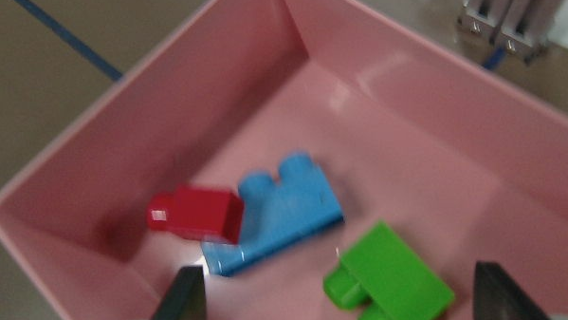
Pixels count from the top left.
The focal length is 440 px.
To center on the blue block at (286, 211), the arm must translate left.
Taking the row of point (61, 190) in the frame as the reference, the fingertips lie below it.
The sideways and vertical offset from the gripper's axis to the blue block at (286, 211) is 2.4cm to the left and 2.0cm down.
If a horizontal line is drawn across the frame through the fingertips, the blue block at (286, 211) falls above it.
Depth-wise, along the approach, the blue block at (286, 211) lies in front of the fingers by 13.3cm.
